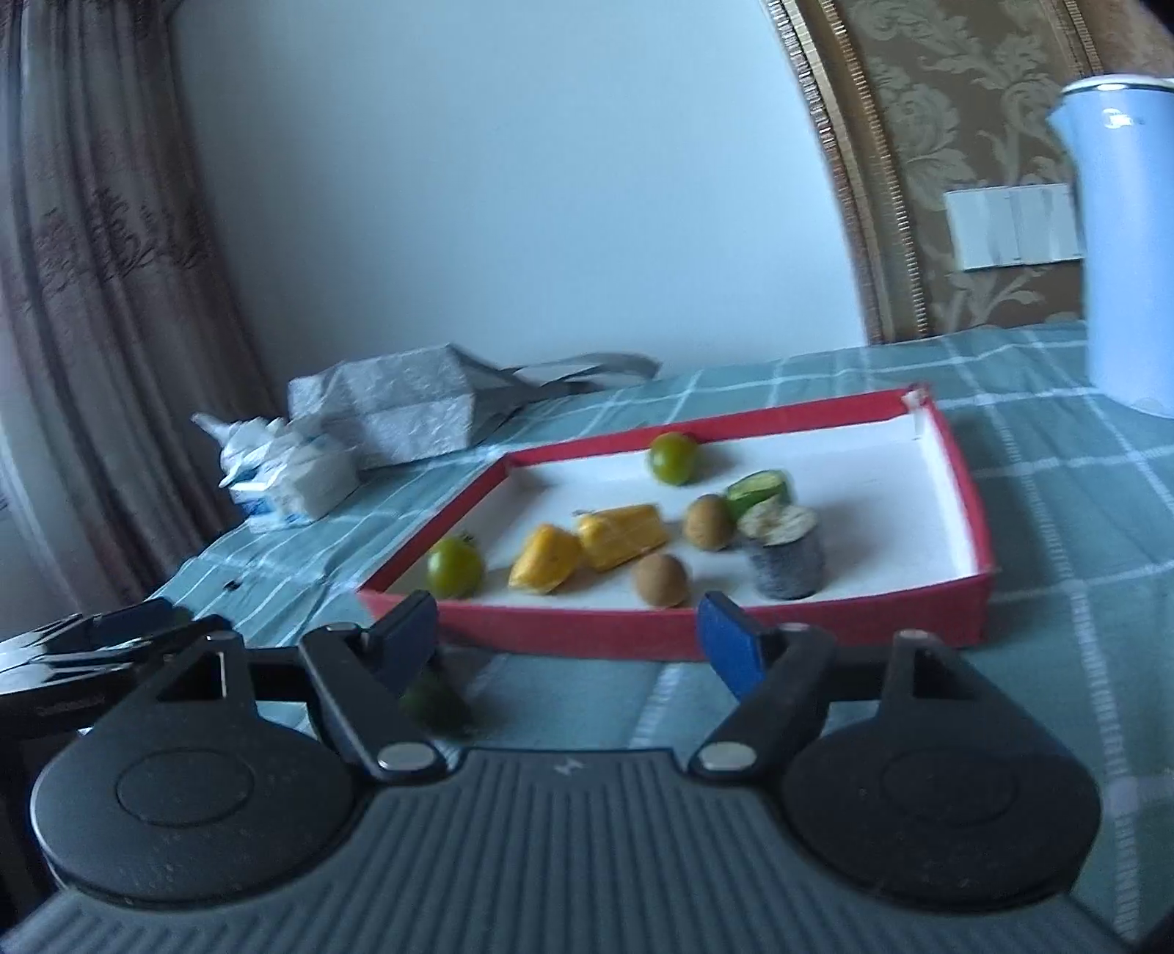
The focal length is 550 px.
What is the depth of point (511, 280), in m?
0.809
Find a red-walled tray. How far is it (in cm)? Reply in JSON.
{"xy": [878, 461], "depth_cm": 28.9}
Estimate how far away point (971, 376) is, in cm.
35.3
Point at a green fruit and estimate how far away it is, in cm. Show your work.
Pixel: (674, 452)
Endpoints: (667, 482), (677, 432)
Span in pixels = √((677 - 667)² + (482 - 432)²) = 51 px
Physical span ≈ 3.3 cm
Depth = focal length · physical span / span in pixels = 550 · 3.3 / 51 = 35.6 cm
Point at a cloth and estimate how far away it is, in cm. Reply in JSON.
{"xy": [1033, 459], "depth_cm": 23.2}
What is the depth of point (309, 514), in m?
0.544
